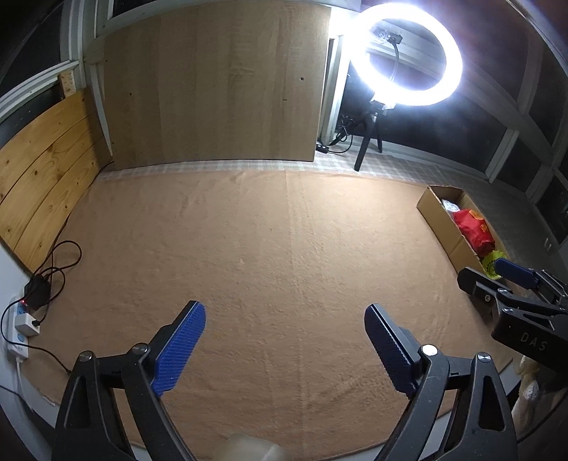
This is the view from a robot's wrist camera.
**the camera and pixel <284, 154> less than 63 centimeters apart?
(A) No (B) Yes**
B

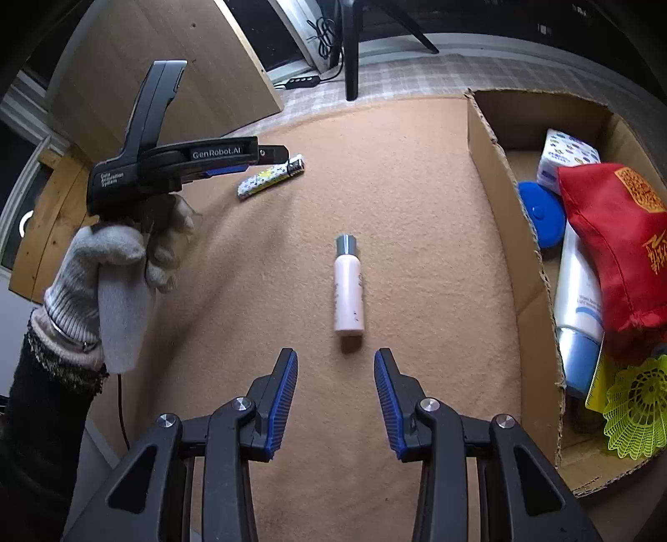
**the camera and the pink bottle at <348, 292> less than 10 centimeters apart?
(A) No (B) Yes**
A

